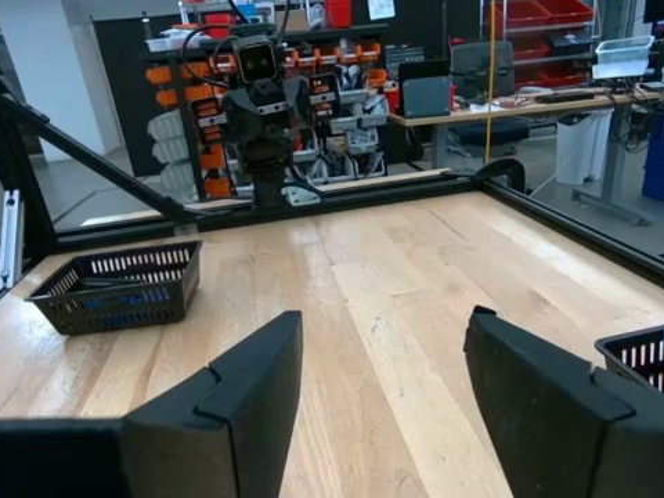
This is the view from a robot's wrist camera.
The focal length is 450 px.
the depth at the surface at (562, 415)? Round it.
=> 7 centimetres.
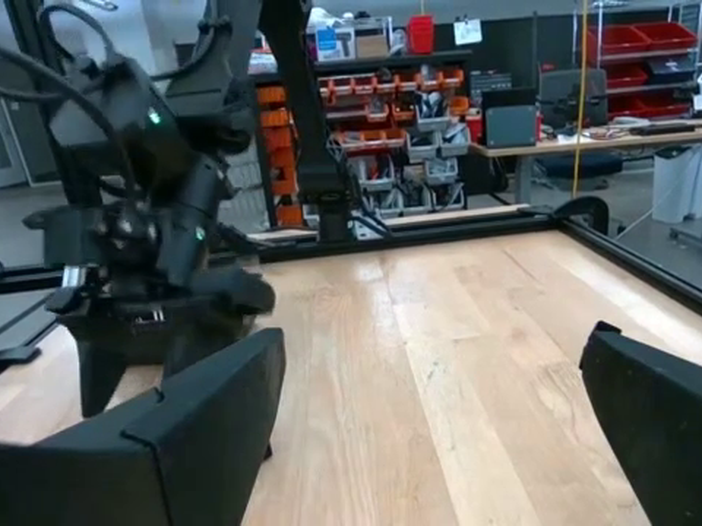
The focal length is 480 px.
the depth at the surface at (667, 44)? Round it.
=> 378 centimetres.
